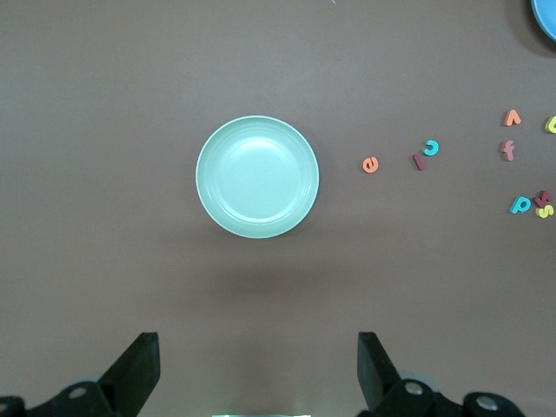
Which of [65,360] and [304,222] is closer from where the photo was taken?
[304,222]

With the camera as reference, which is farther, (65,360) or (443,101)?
(65,360)

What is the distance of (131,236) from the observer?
58.3cm

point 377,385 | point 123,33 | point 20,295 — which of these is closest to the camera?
point 377,385

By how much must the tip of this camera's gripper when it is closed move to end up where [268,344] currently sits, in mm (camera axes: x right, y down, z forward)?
(-12, 183, 460)

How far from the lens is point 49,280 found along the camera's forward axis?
0.596 metres

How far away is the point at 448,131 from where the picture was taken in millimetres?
554

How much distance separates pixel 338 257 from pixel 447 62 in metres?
0.365

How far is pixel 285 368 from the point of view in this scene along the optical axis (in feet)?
2.078

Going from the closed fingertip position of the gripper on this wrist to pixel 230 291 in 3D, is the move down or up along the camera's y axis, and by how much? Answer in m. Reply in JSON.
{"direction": "down", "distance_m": 0.080}

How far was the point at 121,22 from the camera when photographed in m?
0.517

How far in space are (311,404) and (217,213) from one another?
416 mm

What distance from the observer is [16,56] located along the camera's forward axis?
1.723 feet

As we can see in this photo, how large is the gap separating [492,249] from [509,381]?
27.2 centimetres

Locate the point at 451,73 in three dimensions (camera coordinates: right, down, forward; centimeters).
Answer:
(27.4, -22.3, 53.6)

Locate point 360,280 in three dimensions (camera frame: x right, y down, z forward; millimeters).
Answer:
(142, 121, 601)

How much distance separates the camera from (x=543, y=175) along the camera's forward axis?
22.39 inches

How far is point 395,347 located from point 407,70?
48.9cm

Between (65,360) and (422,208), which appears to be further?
(65,360)

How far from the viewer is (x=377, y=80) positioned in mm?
537

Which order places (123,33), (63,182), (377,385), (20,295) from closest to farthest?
1. (377,385)
2. (123,33)
3. (63,182)
4. (20,295)

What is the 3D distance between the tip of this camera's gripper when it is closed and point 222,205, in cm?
41.4

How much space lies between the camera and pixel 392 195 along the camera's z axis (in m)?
0.573

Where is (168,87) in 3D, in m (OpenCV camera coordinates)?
(-0.180, -0.200, 0.536)

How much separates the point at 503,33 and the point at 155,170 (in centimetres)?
60.0

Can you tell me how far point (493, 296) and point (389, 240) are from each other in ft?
0.742

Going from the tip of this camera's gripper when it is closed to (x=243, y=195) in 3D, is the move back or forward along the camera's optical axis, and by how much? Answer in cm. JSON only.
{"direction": "forward", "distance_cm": 39.9}
